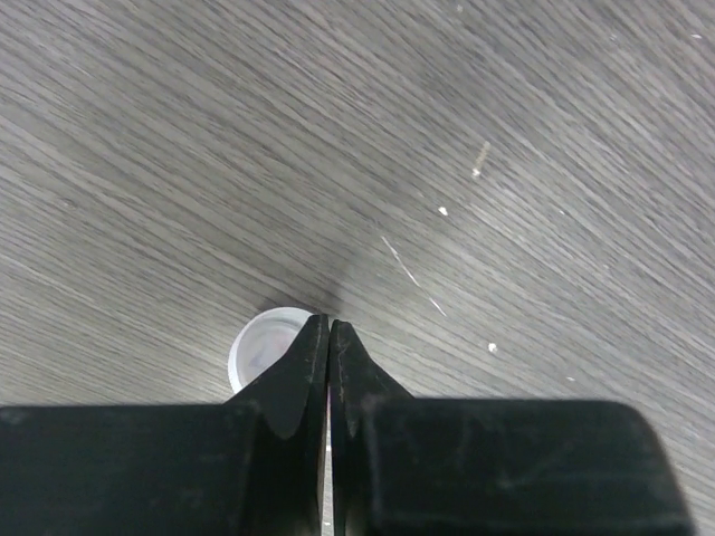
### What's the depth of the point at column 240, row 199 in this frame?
13.7 cm

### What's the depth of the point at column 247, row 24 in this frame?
11.7 cm

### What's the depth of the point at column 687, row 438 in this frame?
20.4 cm

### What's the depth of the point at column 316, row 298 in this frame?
15.5 cm

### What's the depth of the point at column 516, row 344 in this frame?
17.2 cm

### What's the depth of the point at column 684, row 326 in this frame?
17.7 cm

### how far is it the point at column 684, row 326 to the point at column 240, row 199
16.1 cm

